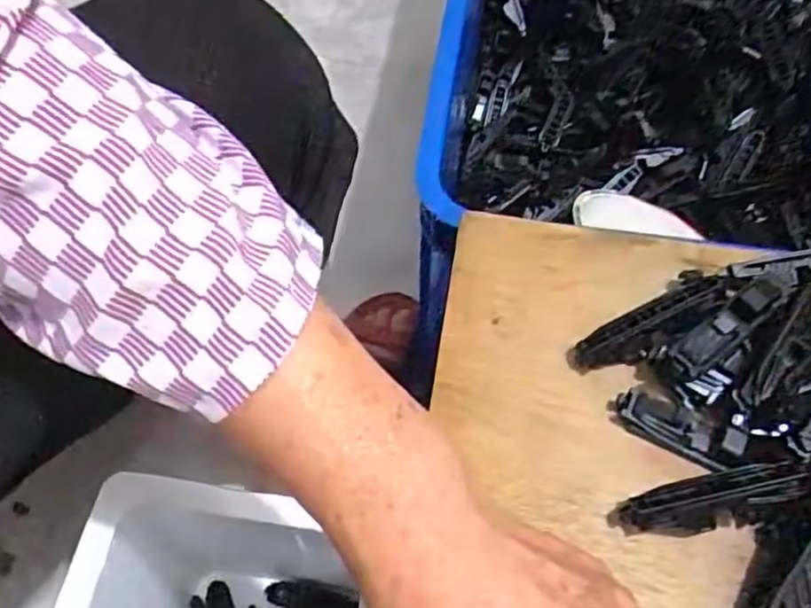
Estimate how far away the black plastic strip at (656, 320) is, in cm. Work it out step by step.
Endpoints: (571, 365), (725, 279)
Physical size ≈ 8.7 cm
Size in pixels = √((725 − 571)² + (365 − 279)²) = 176 px
Focal length ≈ 710 px
Depth = focal length × physical size ÷ size in pixels = 710 × 8.7 ÷ 176 = 35.1 cm
